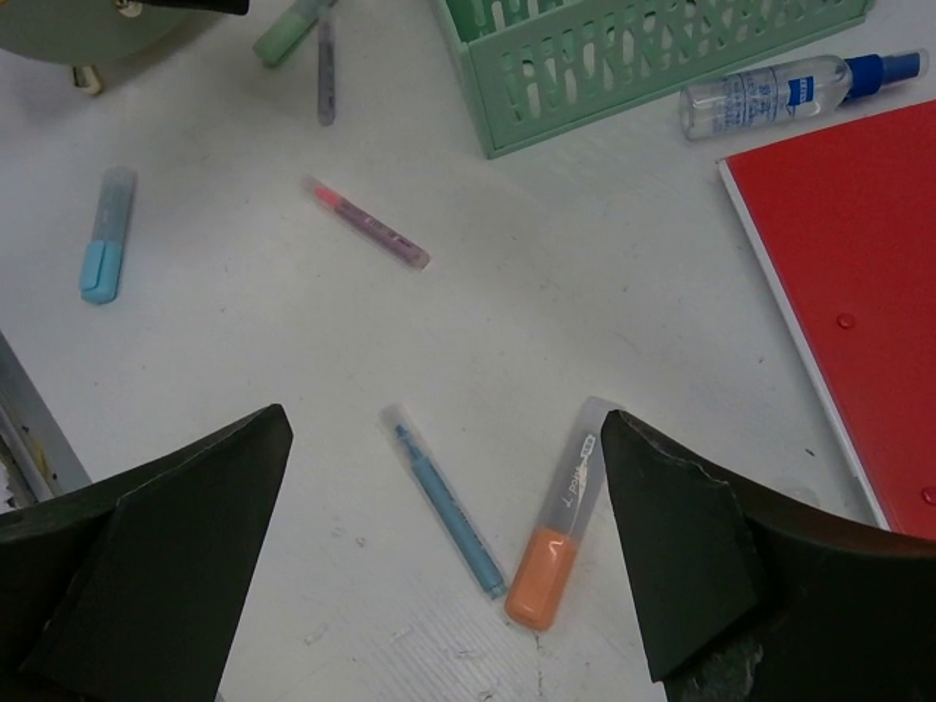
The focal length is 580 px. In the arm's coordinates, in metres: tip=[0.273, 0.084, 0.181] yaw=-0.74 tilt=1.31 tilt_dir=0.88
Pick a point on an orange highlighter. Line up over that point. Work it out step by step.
Orange highlighter: pixel (556, 543)
Where the gripper would land: (520, 517)
Gap right in the picture: about 0.018 m
Gap up in the picture: about -0.014 m
Picture right, in the arm's axes = (cos(yaw), sin(yaw)) = (cos(-0.74), sin(-0.74)) = (0.738, -0.674)
Picture up, in the arm's axes = (-sin(yaw), cos(yaw)) = (0.674, 0.738)
Move = gap right * picture right + gap up * picture up = 0.018 * (0.738, -0.674) + (-0.014) * (0.674, 0.738) = (0.004, -0.022) m
Goal = tip + move = (0.273, 0.084) + (0.004, -0.022) = (0.277, 0.062) m
Length of the move = sqrt(0.004^2 + (-0.022)^2) = 0.022 m
Lined up before the move (within 0.02 m)? 0.022 >= 0.02, so no
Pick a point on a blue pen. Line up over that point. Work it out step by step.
Blue pen: pixel (446, 505)
Where the gripper would land: (520, 517)
Gap right in the picture: about -0.039 m
Gap up in the picture: about 0.007 m
Picture right, in the arm's axes = (cos(yaw), sin(yaw)) = (cos(-0.74), sin(-0.74)) = (0.738, -0.674)
Picture up, in the arm's axes = (-sin(yaw), cos(yaw)) = (0.674, 0.738)
Move = gap right * picture right + gap up * picture up = -0.039 * (0.738, -0.674) + 0.007 * (0.674, 0.738) = (-0.024, 0.031) m
Goal = tip + move = (0.273, 0.084) + (-0.024, 0.031) = (0.249, 0.115) m
Length of the move = sqrt((-0.024)^2 + 0.031^2) = 0.039 m
Lined up before the move (within 0.02 m)? 0.039 >= 0.02, so no
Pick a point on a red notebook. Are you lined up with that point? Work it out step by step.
Red notebook: pixel (863, 293)
Where the gripper would land: (520, 517)
Gap right in the picture: about 0.179 m
Gap up in the picture: about 0.101 m
Picture right, in the arm's axes = (cos(yaw), sin(yaw)) = (cos(-0.74), sin(-0.74)) = (0.738, -0.674)
Picture up, in the arm's axes = (-sin(yaw), cos(yaw)) = (0.674, 0.738)
Move = gap right * picture right + gap up * picture up = 0.179 * (0.738, -0.674) + 0.101 * (0.674, 0.738) = (0.200, -0.046) m
Goal = tip + move = (0.273, 0.084) + (0.200, -0.046) = (0.473, 0.038) m
Length of the move = sqrt(0.200^2 + (-0.046)^2) = 0.205 m
Lined up (within 0.02 m)? 0.205 >= 0.02, so no
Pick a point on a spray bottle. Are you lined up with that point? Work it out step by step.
Spray bottle: pixel (797, 91)
Where the gripper would land: (520, 517)
Gap right in the picture: about 0.172 m
Gap up in the picture: about 0.227 m
Picture right, in the arm's axes = (cos(yaw), sin(yaw)) = (cos(-0.74), sin(-0.74)) = (0.738, -0.674)
Picture up, in the arm's axes = (-sin(yaw), cos(yaw)) = (0.674, 0.738)
Move = gap right * picture right + gap up * picture up = 0.172 * (0.738, -0.674) + 0.227 * (0.674, 0.738) = (0.280, 0.052) m
Goal = tip + move = (0.273, 0.084) + (0.280, 0.052) = (0.553, 0.136) m
Length of the move = sqrt(0.280^2 + 0.052^2) = 0.285 m
Lined up (within 0.02 m)? 0.285 >= 0.02, so no
